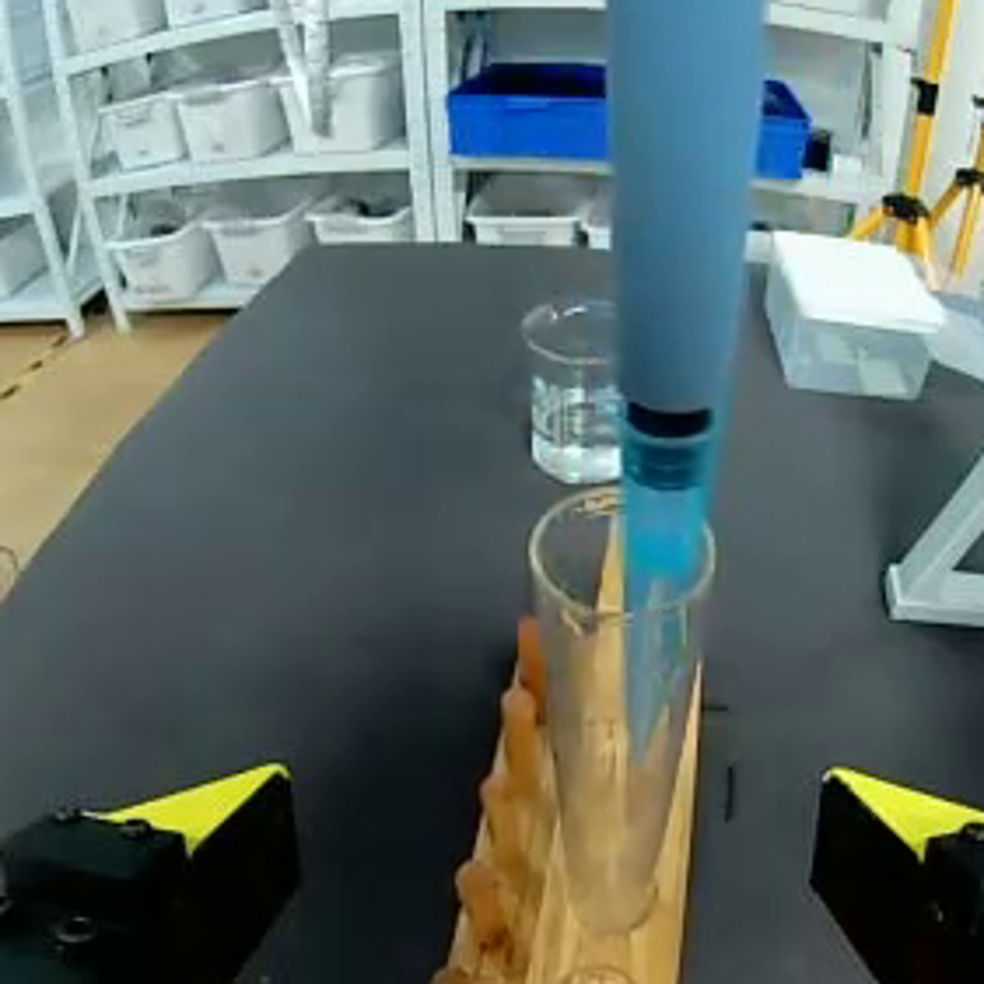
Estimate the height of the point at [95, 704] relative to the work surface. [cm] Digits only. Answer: 0.0
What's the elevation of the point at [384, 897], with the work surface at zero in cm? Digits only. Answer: 0.0
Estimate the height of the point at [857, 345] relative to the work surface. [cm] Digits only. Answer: 3.8
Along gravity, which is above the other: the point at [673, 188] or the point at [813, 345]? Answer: point at [673, 188]
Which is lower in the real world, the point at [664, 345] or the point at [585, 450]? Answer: point at [585, 450]
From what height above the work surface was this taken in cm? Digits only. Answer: 26.5
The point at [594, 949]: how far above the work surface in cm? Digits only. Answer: 8.5
